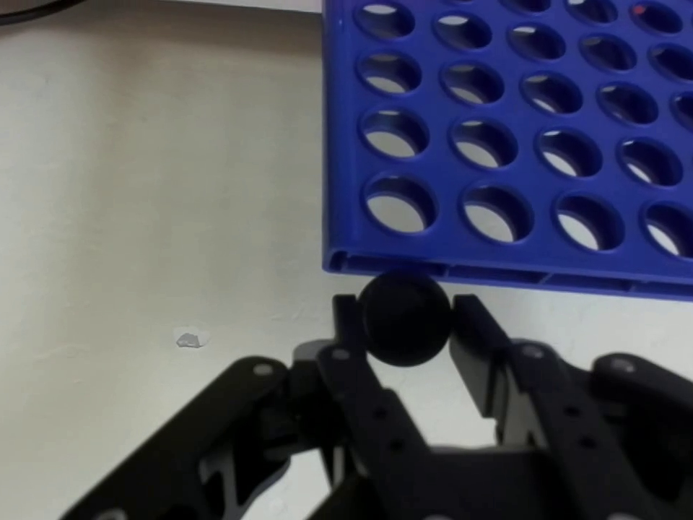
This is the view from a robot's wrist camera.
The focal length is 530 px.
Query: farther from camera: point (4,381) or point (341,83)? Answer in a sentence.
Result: Comparing how far point (4,381) and point (341,83) are from the camera, the farther is point (4,381).
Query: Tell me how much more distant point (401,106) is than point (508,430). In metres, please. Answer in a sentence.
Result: The range offset of point (401,106) beyond point (508,430) is 0.064 metres.
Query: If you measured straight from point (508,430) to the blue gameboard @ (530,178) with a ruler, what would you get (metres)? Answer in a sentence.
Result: The 3D distance between point (508,430) and the blue gameboard @ (530,178) comes to 0.092 metres.
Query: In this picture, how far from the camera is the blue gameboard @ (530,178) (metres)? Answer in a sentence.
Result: The camera's distance to the blue gameboard @ (530,178) comes out to 0.181 metres.
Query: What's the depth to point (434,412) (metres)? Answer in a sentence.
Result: The depth of point (434,412) is 0.305 metres.
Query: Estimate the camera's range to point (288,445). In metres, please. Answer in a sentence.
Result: Point (288,445) sits 0.119 metres from the camera.
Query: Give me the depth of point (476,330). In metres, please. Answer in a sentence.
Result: The photo places point (476,330) at a depth of 0.148 metres.
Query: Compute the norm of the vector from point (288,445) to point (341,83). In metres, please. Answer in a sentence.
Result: Measured point to point, point (288,445) and point (341,83) are 0.122 metres apart.
